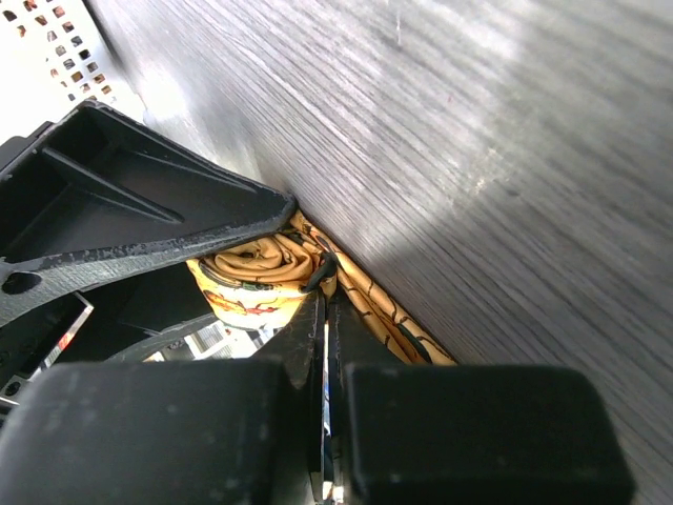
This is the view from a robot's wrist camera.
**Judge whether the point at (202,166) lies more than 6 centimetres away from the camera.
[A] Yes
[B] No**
A

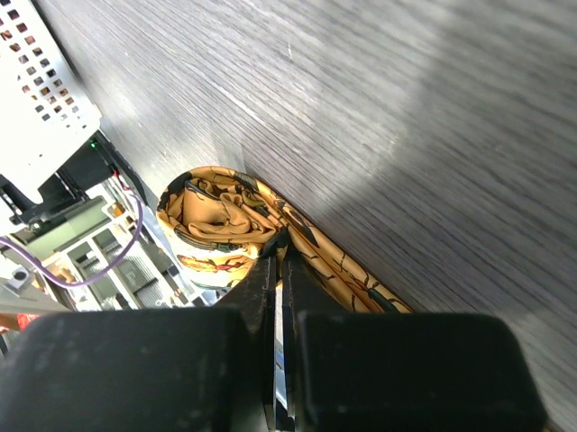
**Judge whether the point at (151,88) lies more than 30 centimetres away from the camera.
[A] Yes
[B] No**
B

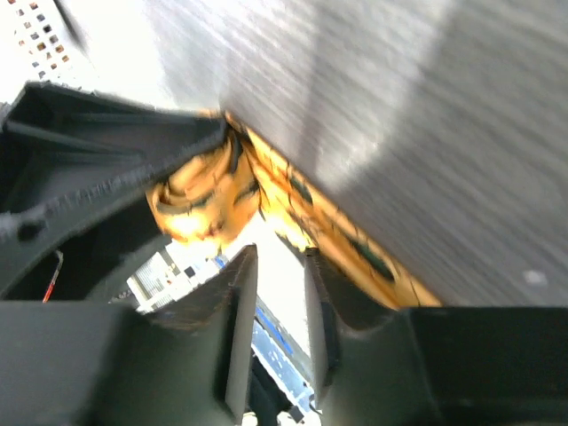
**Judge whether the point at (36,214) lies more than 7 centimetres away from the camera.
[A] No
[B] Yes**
B

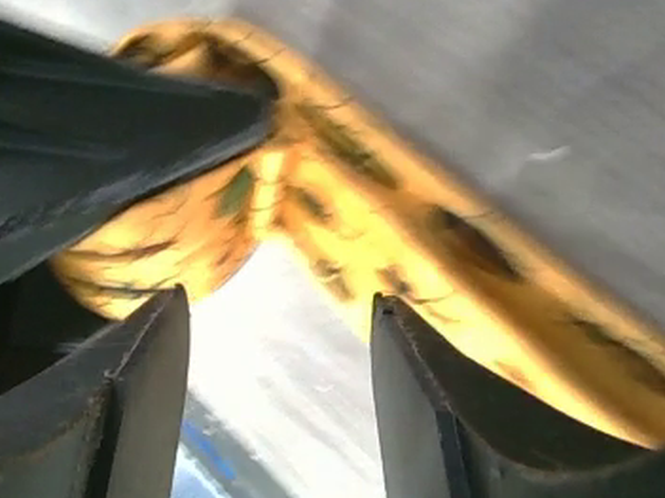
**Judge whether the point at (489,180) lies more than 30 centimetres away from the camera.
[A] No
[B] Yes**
A

